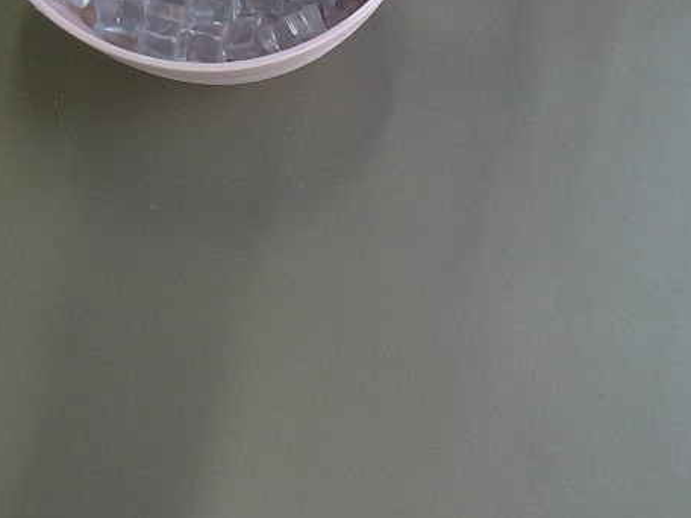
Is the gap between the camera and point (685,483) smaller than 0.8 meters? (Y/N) Y
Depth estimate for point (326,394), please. ~36 centimeters
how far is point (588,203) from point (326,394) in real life ~17 centimeters
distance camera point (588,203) ~38 centimeters
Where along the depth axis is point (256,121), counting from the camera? ~37 centimeters
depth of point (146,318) ~36 centimeters
